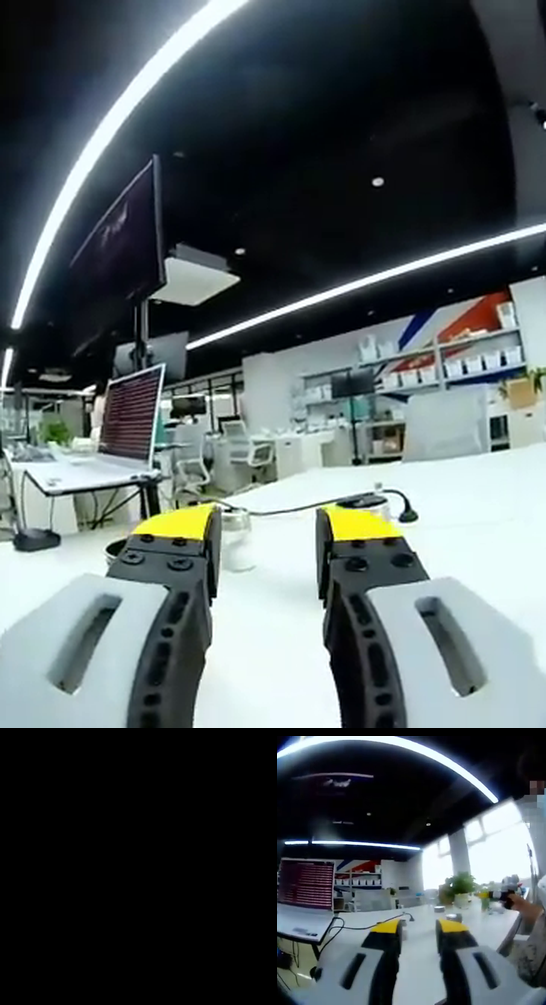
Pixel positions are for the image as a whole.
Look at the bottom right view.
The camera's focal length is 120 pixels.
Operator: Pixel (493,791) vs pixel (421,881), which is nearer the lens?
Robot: pixel (493,791)
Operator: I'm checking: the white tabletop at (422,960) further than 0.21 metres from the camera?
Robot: yes
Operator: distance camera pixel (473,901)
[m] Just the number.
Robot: 1.24
